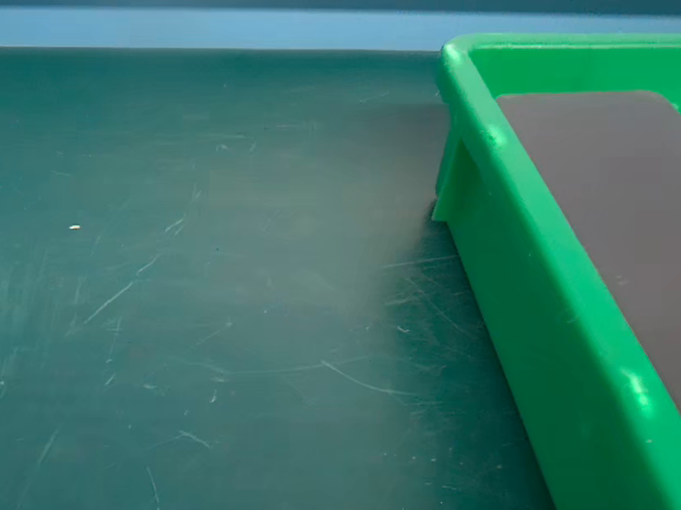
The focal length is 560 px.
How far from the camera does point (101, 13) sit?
0.374 meters

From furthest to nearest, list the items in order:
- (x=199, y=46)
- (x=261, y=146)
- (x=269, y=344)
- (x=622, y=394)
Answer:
1. (x=199, y=46)
2. (x=261, y=146)
3. (x=269, y=344)
4. (x=622, y=394)

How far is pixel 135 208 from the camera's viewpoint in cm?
24.6

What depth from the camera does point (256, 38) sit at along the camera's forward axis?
399 mm

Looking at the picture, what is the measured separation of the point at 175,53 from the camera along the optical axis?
35.8 centimetres

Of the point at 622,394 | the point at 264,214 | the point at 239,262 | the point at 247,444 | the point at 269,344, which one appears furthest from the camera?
the point at 264,214

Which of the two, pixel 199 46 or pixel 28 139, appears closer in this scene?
pixel 28 139

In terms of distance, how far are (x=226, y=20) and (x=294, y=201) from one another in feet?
0.609

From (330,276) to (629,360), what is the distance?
11.7 centimetres

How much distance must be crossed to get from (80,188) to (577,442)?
220 millimetres

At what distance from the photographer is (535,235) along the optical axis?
173 mm

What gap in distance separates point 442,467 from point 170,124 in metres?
0.214

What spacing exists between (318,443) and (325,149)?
0.159 meters

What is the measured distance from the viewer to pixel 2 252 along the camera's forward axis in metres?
0.214

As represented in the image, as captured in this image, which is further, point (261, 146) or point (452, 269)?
point (261, 146)

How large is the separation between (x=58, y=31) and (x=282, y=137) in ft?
0.655

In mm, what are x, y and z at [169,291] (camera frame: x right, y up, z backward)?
(-69, -14, -213)

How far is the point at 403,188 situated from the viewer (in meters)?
0.281

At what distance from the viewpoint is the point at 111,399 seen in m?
0.175

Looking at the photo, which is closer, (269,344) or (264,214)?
(269,344)

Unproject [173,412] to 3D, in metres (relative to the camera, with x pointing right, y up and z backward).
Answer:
(-0.056, -0.050, -0.176)

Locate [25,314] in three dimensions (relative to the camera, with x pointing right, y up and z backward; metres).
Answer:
(-0.120, -0.021, -0.193)

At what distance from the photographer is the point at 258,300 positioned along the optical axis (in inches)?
8.55
